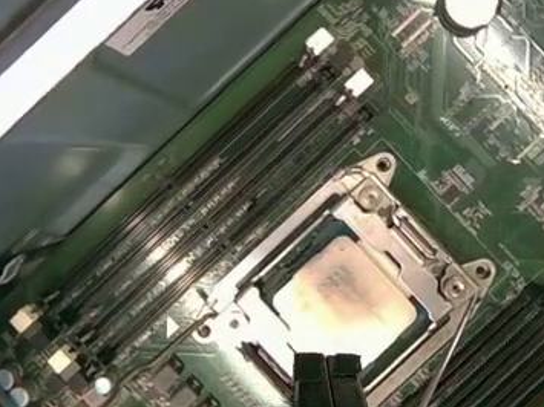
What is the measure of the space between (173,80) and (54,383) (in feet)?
0.448

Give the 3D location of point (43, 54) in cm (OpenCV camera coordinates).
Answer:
(-3.3, -2.1, 8.6)

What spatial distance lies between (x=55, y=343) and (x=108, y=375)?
0.025m

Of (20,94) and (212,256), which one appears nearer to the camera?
(20,94)

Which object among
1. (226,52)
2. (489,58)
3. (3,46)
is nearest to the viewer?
(3,46)

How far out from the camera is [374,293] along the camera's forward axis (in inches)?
8.98

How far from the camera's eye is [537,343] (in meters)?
0.232

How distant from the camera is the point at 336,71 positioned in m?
0.215

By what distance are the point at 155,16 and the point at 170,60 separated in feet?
0.113

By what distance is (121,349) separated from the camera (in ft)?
0.787

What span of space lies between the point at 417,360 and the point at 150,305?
0.341 feet

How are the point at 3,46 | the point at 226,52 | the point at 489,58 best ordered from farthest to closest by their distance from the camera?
the point at 489,58
the point at 226,52
the point at 3,46

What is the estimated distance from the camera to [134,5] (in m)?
0.085

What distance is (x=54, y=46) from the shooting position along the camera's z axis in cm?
8.6

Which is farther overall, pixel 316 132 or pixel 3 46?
pixel 316 132

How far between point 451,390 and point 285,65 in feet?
0.456

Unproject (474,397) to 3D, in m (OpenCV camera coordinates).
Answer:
(0.077, 0.073, 0.234)

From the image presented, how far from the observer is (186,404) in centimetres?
23.8

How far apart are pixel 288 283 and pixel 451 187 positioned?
72 mm

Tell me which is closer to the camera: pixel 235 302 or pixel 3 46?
pixel 3 46

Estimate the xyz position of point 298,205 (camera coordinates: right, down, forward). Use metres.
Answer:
(0.010, 0.001, 0.234)

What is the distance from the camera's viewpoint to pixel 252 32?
7.99 inches

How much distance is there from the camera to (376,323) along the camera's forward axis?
0.751ft
